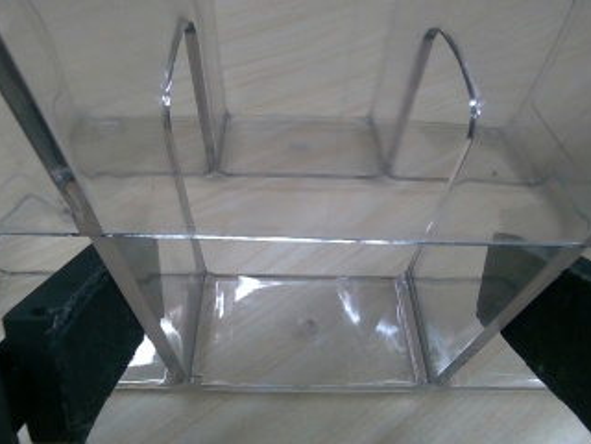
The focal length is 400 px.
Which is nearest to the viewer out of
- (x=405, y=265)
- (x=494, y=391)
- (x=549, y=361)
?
(x=549, y=361)

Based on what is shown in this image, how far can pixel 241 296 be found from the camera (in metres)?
0.148

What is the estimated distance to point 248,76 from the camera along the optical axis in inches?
10.09

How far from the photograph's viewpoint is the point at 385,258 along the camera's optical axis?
16.8 centimetres

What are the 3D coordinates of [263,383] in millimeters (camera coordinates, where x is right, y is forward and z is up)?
(-11, 129, -52)

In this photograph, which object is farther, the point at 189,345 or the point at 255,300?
the point at 255,300

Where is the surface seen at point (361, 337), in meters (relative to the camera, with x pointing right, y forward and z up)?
(0.023, 0.141, -0.041)

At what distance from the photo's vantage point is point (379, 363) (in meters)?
0.135

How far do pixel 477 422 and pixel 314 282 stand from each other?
70 millimetres

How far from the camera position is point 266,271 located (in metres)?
0.161

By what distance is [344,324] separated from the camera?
144 mm

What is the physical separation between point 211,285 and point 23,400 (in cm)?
9.5

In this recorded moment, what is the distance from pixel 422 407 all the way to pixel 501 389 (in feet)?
0.108

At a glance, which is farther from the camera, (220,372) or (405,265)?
(405,265)

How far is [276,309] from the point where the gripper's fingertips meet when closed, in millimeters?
39

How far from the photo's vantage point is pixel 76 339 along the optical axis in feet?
0.201

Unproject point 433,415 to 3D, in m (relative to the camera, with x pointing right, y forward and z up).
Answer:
(0.041, 0.119, -0.057)

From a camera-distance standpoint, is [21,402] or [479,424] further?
[479,424]

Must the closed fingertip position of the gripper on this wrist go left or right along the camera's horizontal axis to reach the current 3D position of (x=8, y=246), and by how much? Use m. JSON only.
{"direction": "left", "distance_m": 0.127}

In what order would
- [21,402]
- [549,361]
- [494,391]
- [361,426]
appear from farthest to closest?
[494,391]
[361,426]
[549,361]
[21,402]

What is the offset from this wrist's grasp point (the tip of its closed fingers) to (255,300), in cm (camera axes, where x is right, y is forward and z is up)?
(-2.1, 3.2, -2.1)

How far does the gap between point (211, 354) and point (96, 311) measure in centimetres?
6.4

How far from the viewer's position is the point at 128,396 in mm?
117

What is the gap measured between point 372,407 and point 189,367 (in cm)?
5.5

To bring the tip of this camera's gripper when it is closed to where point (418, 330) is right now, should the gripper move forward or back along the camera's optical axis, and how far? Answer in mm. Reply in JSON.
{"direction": "forward", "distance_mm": 24}

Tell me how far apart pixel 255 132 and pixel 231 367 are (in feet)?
0.436

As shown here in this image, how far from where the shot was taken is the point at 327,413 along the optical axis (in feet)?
0.408
